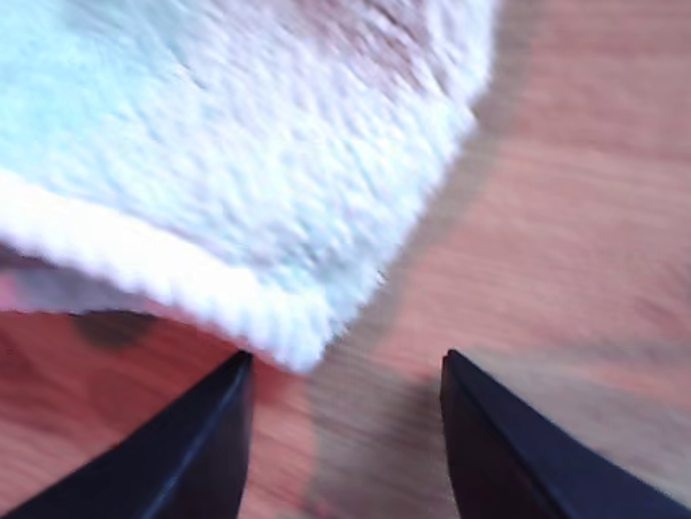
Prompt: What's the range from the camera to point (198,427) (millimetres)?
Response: 101 millimetres

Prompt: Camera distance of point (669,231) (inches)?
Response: 5.0 inches

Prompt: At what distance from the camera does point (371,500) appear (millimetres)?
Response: 140 millimetres

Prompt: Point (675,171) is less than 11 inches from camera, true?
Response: yes

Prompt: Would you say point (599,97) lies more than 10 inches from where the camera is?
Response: no

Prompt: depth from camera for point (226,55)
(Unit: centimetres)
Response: 14.8 centimetres

